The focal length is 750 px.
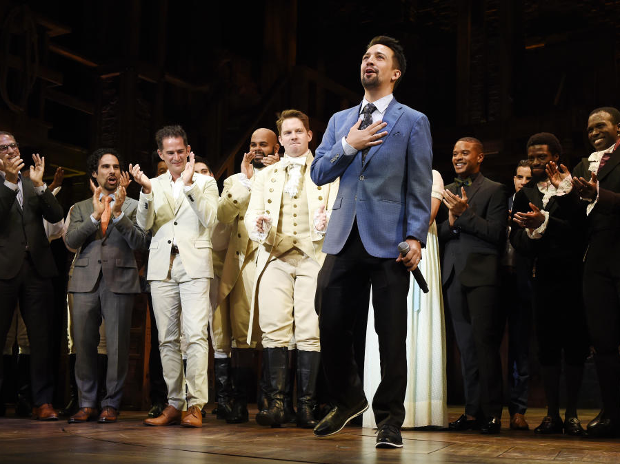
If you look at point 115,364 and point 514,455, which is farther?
point 115,364

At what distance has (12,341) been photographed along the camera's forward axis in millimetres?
5722

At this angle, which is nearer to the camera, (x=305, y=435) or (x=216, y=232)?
(x=305, y=435)

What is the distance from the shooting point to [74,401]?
5412 mm

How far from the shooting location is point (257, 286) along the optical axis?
15.1 feet

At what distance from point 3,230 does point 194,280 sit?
1.40 m

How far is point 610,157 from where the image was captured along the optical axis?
419cm

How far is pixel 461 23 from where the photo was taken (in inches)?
385

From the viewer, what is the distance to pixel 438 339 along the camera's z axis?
4470 millimetres

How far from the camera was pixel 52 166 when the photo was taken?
8830 mm

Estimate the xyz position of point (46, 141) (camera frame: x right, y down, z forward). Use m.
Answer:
(-2.97, -1.02, 8.48)

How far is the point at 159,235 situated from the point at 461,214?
6.05ft

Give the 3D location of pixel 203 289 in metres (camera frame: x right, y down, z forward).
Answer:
(-0.64, 0.35, 4.51)

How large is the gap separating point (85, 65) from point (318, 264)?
6.13m

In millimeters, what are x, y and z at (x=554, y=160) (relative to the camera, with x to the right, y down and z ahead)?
(1472, -429, 4511)

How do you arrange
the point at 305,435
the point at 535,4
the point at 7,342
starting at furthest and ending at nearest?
the point at 535,4, the point at 7,342, the point at 305,435

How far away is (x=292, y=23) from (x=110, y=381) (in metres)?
6.96

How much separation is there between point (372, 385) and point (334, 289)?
4.68 ft

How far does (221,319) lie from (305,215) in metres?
0.95

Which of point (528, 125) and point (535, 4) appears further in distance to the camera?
point (535, 4)

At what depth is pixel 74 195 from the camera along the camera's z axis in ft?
31.4

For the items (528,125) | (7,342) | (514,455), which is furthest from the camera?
(528,125)

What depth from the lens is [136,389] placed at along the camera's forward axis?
6.49 meters
